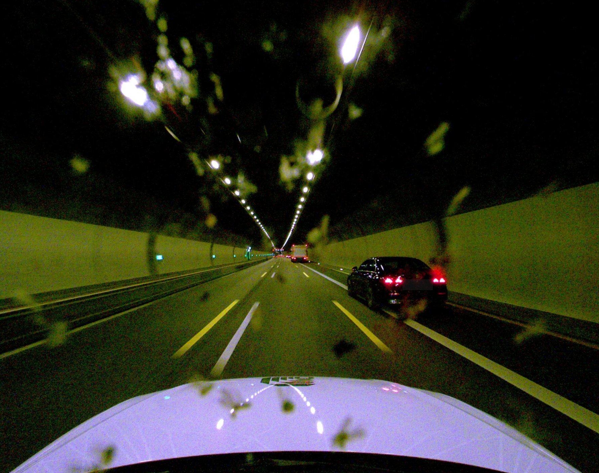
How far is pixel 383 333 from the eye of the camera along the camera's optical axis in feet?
20.6

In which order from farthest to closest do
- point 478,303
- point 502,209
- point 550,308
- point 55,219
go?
point 55,219 → point 502,209 → point 478,303 → point 550,308

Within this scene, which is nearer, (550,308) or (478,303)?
(550,308)

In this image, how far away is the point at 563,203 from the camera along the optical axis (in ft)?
27.0

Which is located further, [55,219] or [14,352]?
[55,219]

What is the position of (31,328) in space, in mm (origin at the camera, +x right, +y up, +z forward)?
(-4844, -1645, 5550)

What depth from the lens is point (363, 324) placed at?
23.2 ft

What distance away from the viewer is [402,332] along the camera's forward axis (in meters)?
6.34

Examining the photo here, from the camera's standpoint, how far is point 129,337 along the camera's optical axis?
598cm

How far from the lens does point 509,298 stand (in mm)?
9950

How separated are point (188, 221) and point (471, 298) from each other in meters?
24.8

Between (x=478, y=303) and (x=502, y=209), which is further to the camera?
(x=502, y=209)

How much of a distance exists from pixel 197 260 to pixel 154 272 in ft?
42.3

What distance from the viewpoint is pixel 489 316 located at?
7975 millimetres

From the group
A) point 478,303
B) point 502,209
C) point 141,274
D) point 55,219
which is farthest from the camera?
point 141,274

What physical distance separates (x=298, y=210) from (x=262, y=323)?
37.1 meters

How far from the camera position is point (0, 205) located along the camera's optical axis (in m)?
10.6

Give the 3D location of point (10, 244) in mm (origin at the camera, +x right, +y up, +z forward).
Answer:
(-10539, -292, 11283)

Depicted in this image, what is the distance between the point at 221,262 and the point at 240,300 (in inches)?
1593

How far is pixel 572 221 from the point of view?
26.6ft

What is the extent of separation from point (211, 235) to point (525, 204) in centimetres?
3629

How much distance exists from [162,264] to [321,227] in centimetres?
2436

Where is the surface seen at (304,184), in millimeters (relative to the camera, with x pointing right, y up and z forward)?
(268, 4402, 28573)
